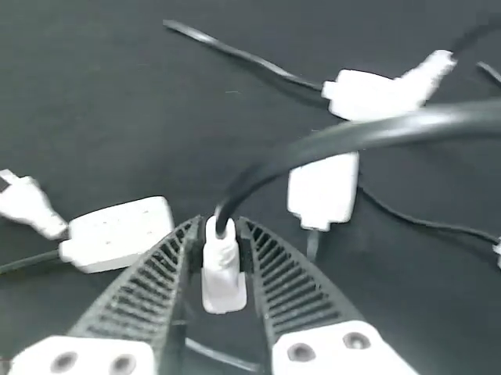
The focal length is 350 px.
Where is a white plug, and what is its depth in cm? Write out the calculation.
Position in the image: (221, 273)
Endpoints: (203, 263), (239, 261)
Span in pixels = √((239 - 203)² + (263 - 261)²) = 36 px
Physical span ≈ 1.3 cm
Depth = focal length × physical span / span in pixels = 350 × 1.3 / 36 = 12.6 cm
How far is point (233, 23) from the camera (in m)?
0.281
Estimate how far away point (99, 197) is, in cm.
21.6
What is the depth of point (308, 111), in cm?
24.5
